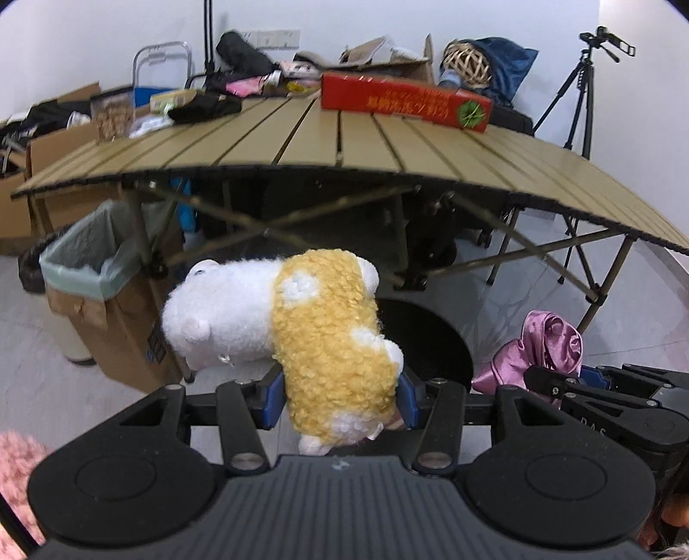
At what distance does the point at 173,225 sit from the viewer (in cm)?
53.0

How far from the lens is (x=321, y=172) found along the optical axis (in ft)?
0.909

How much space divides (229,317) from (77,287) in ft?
1.433

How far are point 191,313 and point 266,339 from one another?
0.038 metres

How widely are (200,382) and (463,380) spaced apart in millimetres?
542

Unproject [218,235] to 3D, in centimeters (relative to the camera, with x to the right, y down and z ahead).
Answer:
(-43.9, -19.0, 107.5)

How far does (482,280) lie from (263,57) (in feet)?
3.756

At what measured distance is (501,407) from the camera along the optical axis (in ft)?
0.260

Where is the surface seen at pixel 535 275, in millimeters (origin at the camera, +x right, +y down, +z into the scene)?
(729, -50, 1067)

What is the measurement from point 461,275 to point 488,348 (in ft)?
1.037

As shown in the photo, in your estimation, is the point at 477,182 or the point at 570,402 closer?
the point at 570,402

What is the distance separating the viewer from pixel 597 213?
0.291 metres

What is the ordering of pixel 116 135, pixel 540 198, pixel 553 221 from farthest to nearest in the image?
pixel 553 221 → pixel 116 135 → pixel 540 198

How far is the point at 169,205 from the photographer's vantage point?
0.507 meters

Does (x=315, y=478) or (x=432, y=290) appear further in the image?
(x=432, y=290)

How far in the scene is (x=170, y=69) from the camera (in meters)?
1.013

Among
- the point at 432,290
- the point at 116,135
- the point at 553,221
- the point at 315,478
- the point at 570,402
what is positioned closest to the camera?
the point at 315,478

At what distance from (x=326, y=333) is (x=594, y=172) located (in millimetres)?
774

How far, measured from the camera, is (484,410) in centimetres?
8.9

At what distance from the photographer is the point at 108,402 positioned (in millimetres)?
553

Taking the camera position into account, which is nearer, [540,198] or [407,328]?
[540,198]

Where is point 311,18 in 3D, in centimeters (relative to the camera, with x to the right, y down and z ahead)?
(-12.3, -108.2, 94.5)

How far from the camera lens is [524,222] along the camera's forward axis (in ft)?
4.760
